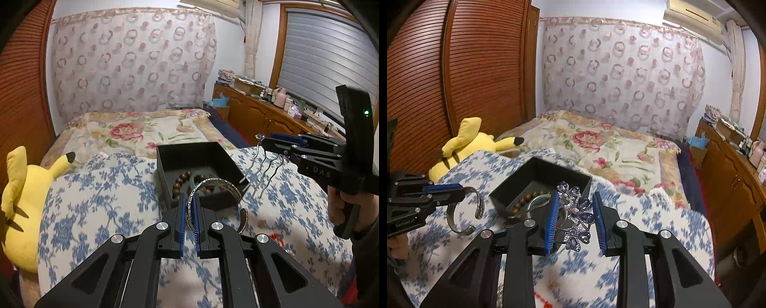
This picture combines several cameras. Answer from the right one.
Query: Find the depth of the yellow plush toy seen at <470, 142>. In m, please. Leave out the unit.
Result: 0.554
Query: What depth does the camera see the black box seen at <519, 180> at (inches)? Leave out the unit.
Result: 10.5
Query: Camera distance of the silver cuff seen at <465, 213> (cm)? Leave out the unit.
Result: 21.7
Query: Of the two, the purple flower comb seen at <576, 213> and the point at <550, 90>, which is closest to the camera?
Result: purple flower comb seen at <576, 213>
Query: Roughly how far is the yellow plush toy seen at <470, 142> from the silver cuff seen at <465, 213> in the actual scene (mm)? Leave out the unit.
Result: 476
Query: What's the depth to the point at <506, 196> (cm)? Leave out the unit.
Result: 23.8
